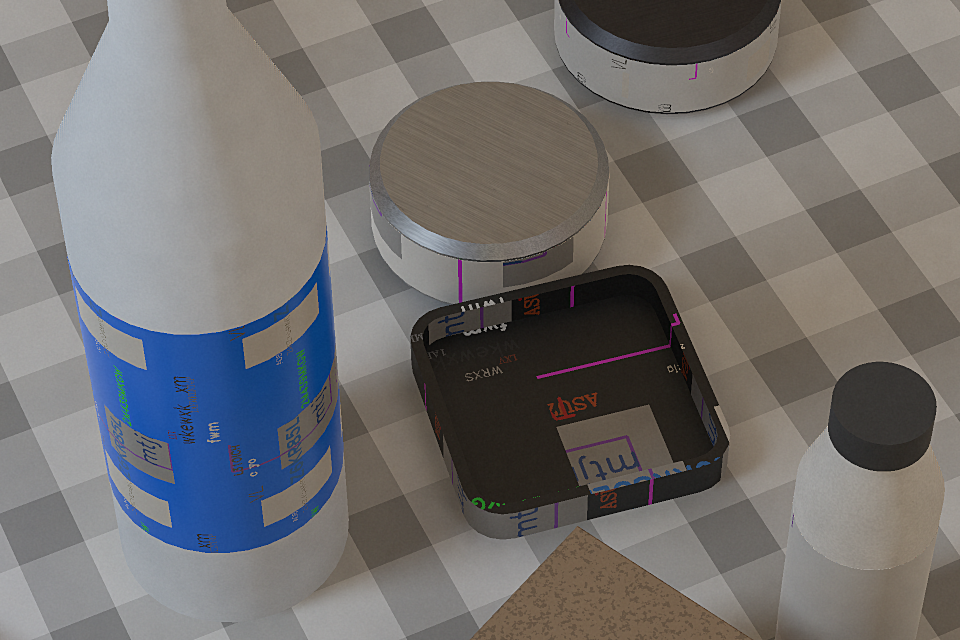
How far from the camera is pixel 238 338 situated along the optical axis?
0.819 metres

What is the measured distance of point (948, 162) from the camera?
1054 mm

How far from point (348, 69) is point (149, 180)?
31.8 cm

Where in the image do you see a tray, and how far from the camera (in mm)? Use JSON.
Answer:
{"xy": [568, 401], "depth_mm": 982}

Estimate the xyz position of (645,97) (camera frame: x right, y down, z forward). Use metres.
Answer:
(0.061, -0.082, 1.059)

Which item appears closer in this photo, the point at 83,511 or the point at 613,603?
the point at 613,603

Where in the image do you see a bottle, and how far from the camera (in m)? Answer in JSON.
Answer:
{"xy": [864, 513], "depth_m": 0.832}

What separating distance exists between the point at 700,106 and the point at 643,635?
28.5cm

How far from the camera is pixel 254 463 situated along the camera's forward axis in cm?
86.6

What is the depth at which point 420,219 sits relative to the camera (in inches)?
39.06

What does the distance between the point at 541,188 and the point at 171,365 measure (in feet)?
0.707

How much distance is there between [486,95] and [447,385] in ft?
0.369

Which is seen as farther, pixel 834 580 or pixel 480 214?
pixel 480 214

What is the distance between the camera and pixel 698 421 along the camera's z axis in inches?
38.43

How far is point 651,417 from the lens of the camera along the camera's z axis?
3.207 feet

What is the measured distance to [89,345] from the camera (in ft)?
2.785

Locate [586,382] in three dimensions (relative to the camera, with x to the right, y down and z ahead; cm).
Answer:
(3.7, 2.2, 98.7)

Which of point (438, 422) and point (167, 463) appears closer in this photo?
point (167, 463)

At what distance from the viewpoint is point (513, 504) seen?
0.941 m
